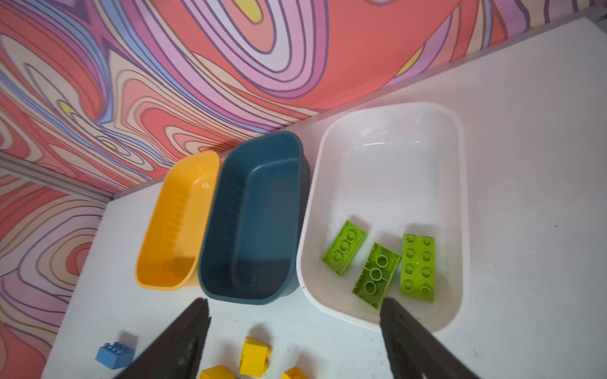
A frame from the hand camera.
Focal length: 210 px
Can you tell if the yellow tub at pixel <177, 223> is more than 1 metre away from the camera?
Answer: no
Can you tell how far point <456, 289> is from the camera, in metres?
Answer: about 0.194 metres
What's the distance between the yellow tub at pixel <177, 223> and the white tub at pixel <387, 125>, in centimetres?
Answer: about 45.1 centimetres
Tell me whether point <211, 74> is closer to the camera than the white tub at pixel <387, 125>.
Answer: no
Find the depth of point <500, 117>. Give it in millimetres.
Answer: about 276 millimetres
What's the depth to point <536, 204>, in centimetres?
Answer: about 22.7 centimetres
